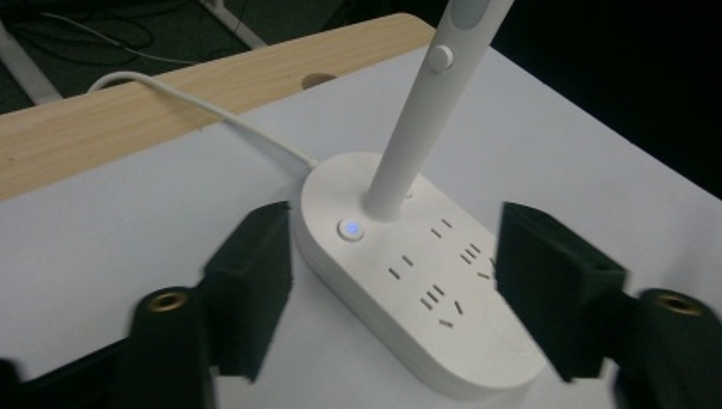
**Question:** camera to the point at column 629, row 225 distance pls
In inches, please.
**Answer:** around 13.6 inches

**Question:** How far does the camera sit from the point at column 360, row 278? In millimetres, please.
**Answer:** around 203 millimetres

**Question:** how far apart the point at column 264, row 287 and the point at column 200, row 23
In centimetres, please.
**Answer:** around 185.1 centimetres

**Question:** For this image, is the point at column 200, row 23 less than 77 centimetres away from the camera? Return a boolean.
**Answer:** false

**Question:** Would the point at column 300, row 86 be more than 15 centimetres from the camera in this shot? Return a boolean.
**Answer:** true

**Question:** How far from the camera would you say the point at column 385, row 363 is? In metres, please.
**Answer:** around 0.208 metres

